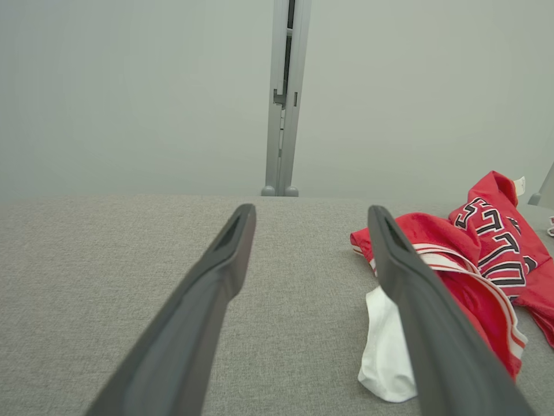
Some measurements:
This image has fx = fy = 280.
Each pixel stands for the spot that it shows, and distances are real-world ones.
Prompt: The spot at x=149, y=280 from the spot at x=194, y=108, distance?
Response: About 517 mm.

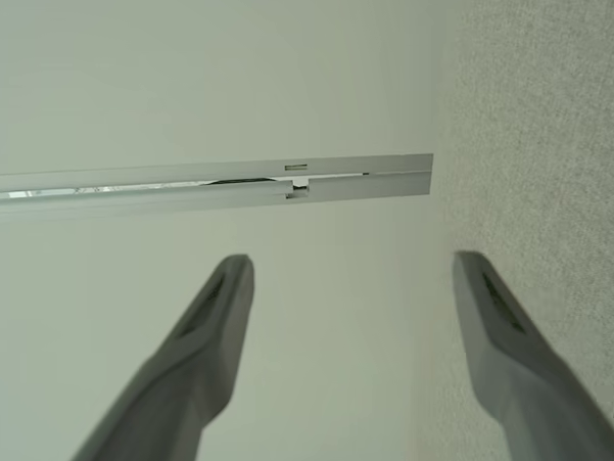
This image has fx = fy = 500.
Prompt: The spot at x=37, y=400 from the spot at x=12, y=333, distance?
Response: About 179 mm.

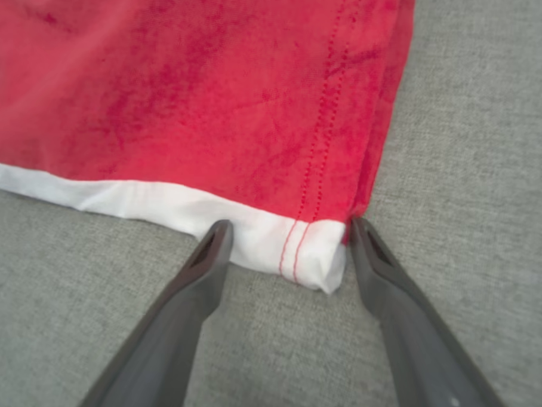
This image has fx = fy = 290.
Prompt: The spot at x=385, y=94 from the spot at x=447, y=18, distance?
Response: About 57 mm.

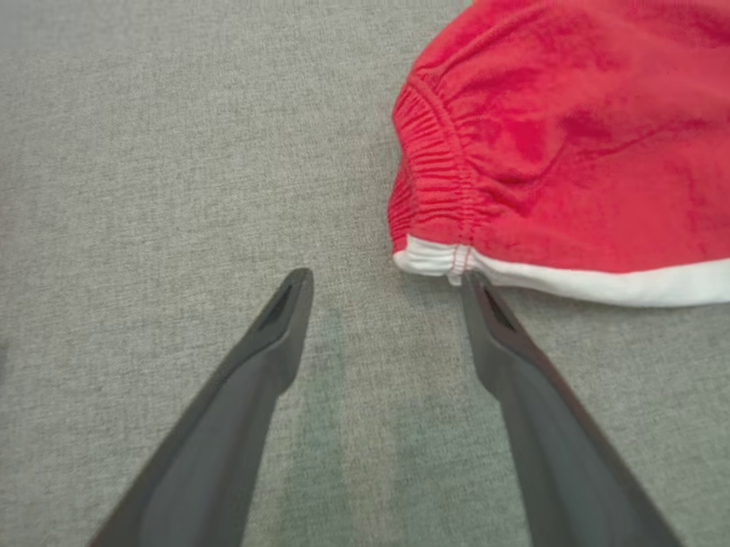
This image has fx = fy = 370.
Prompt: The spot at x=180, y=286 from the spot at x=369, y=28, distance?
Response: About 151 mm.

